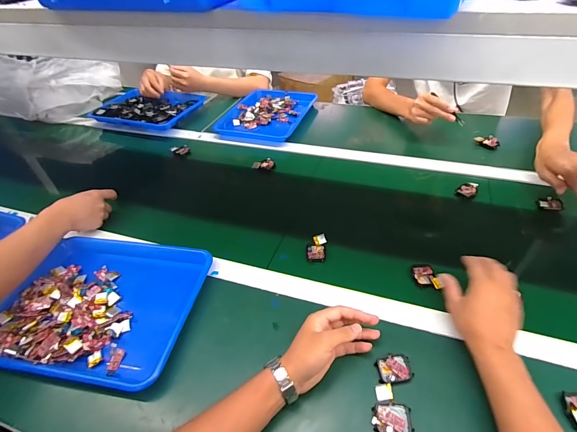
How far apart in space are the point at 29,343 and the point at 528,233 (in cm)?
95.6

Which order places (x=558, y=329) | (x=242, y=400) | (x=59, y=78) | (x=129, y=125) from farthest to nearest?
(x=59, y=78), (x=129, y=125), (x=558, y=329), (x=242, y=400)

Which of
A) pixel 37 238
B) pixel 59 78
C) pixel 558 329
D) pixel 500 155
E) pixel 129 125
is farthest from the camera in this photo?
pixel 59 78

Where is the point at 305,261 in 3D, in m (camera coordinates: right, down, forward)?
(0.032, 0.085, 0.604)

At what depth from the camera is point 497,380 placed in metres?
0.37

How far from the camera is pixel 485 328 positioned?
0.41 m

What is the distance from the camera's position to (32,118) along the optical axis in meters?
1.07

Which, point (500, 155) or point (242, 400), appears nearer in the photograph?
point (242, 400)

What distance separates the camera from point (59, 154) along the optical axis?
1.23 meters

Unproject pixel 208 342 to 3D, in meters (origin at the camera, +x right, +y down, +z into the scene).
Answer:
(-0.121, 0.195, 0.500)

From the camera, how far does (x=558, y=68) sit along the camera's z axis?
0.830ft

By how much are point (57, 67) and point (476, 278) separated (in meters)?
1.34

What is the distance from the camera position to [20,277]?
21.76 inches

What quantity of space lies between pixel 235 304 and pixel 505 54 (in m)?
0.47

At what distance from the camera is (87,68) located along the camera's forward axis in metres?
1.18

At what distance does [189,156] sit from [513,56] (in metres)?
0.80

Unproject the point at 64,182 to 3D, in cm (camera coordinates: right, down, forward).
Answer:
(-93.9, -14.0, 139.8)

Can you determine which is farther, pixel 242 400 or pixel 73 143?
pixel 73 143

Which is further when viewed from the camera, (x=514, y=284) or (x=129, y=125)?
(x=129, y=125)

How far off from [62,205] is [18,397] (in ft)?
1.06

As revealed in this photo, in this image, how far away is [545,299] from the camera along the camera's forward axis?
1.695ft

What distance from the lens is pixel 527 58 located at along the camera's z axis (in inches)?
10.15

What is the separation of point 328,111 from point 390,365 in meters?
0.81
